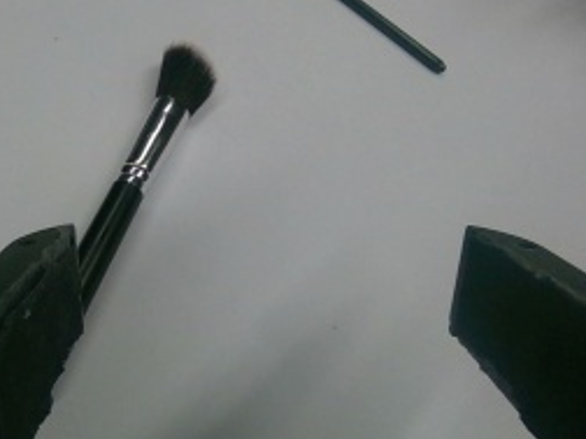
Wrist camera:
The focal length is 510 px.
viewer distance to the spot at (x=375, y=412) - 0.160 metres
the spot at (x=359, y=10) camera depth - 0.281 metres
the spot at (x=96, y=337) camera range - 0.151 metres
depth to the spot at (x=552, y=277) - 0.081 metres
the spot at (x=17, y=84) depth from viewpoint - 0.202 metres
